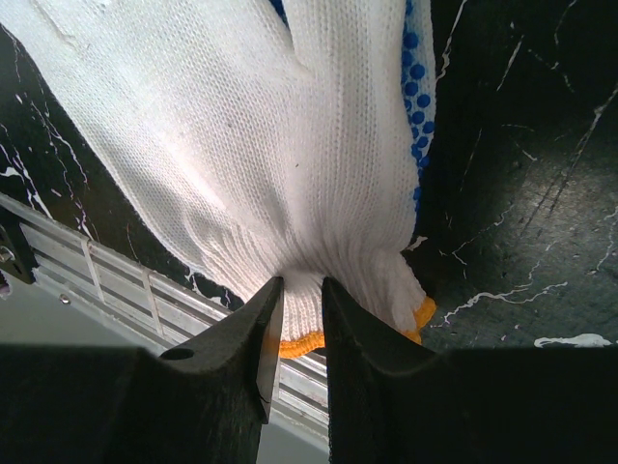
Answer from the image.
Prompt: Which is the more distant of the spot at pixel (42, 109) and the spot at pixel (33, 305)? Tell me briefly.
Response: the spot at pixel (33, 305)

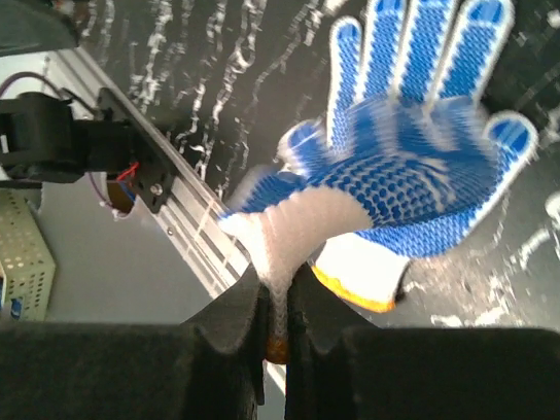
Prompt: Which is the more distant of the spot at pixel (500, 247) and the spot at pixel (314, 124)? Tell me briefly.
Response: the spot at pixel (314, 124)

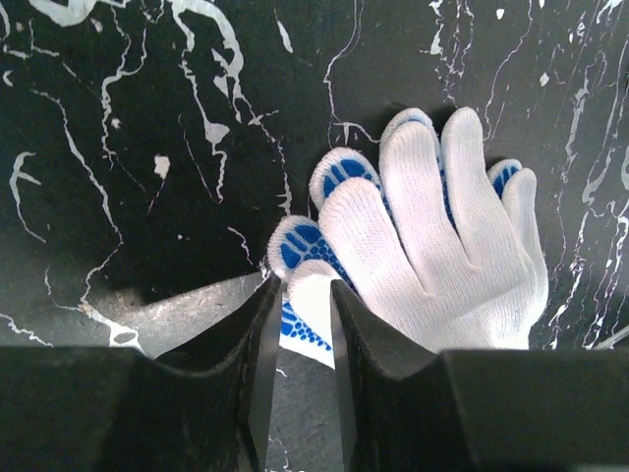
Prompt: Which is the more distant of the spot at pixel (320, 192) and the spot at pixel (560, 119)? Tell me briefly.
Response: the spot at pixel (560, 119)

